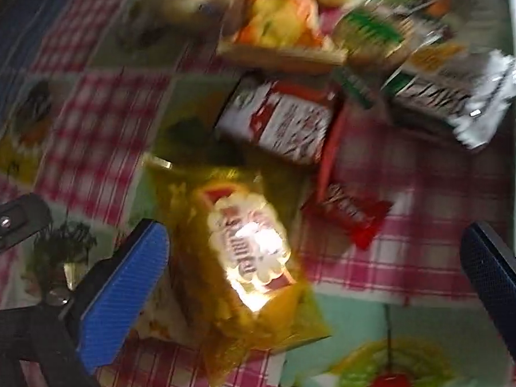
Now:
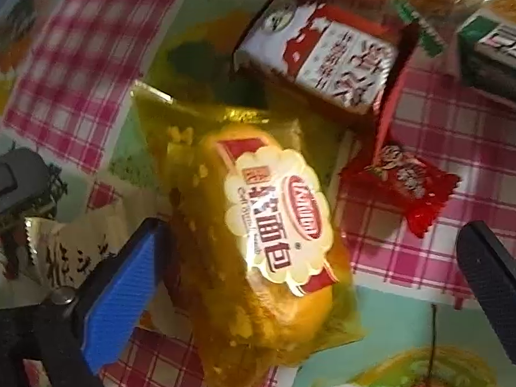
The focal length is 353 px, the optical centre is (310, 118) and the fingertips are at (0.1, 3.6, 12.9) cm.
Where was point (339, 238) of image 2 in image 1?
[298, 255]
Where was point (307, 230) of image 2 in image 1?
[268, 247]
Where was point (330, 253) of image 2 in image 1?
[291, 265]
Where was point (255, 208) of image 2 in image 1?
[229, 233]
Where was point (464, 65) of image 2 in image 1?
[392, 113]
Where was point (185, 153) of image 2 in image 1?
[182, 202]
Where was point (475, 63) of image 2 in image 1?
[398, 110]
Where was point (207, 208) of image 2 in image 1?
[197, 236]
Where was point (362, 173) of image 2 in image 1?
[315, 207]
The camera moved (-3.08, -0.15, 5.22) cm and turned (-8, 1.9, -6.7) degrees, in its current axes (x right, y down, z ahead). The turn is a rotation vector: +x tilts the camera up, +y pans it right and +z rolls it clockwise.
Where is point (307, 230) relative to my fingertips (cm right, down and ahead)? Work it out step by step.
Same point in image 1: (268, 247)
Lens distortion: small
With the camera's turn undone = (268, 247) rotated by (8, -1.9, 6.7) degrees = (246, 188)
Disparity in x = 246 − 307 = -61 px
Pixels from centre = 246 − 310 = -64 px
Depth = (focal length × move right − pixels from centre × move ahead) / disparity = (353 × (-3.08) − (-64) × 5.22) / (-61) = (-1087.24 − (-334.08)) / (-61) = -753.16 / (-61) = 12.3 cm
Right of the camera ≈ -0.1 cm
Down from the camera ≈ 4.1 cm
From the fingertips = (right, down, depth) − fingertips = (-0.1, 4.1, 12.3) − (0.1, 3.6, 12.9) = (-0.2, 0.5, -0.6) cm
If I closed now, would that point be between the fingertips? yes
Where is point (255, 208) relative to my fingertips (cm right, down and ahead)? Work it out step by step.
Same point in image 1: (229, 233)
Lens distortion: too large to triangulate
Estimated depth ≈ 11.1 cm
Right of the camera = (x − centre x) × depth / focal length = (255 − 310) × 11.1 / 353 = -1.7 cm
Down from the camera = (y − centre y) × depth / focal length = (208 − 118) × 11.1 / 353 = 2.8 cm
From the fingertips = (right, down, depth) − fingertips = (-1.7, 2.8, 11.1) − (0.1, 3.6, 12.9) = (-1.8, -0.8, -1.8) cm
If I closed now, would that point be between the fingertips? maybe
